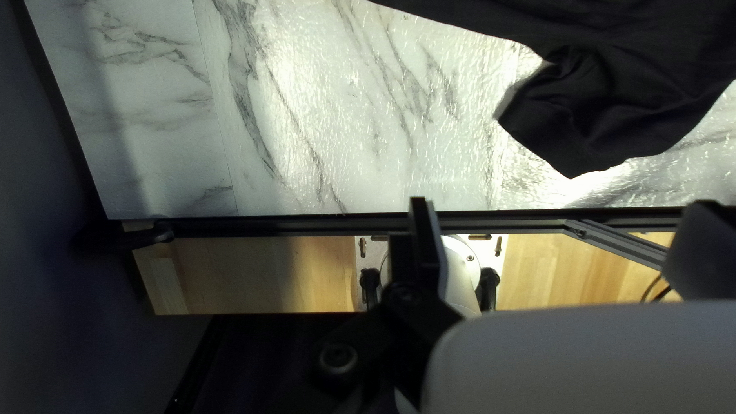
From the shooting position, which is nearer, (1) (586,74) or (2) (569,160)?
(1) (586,74)

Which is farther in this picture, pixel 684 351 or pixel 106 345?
pixel 106 345

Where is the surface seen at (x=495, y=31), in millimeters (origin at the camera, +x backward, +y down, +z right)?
(-394, -162, 118)

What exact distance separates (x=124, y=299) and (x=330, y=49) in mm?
443

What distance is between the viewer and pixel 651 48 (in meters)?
0.392

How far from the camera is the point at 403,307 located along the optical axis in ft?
0.320

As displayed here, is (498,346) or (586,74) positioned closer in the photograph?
(498,346)

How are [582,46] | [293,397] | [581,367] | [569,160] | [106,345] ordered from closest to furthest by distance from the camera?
[581,367] → [293,397] → [582,46] → [569,160] → [106,345]

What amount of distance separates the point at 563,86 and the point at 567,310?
0.394 m

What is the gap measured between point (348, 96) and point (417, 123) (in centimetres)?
7.7

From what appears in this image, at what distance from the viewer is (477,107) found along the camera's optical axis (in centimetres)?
43.7

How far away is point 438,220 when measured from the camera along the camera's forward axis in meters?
0.507

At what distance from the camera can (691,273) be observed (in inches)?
5.28

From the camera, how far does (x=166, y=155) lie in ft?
1.541

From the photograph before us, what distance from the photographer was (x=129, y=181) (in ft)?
1.592

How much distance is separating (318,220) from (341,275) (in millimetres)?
94

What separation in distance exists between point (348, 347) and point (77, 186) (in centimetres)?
52.4

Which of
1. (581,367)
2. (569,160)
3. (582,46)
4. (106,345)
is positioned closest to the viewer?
(581,367)

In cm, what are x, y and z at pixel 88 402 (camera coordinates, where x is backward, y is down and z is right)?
(-52.0, 24.1, -34.4)

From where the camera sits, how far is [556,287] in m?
0.551

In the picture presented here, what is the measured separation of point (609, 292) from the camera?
1.816 feet

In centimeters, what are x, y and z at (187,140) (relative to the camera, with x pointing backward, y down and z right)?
(-46.0, -7.2, -19.4)

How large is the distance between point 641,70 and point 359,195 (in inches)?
11.95
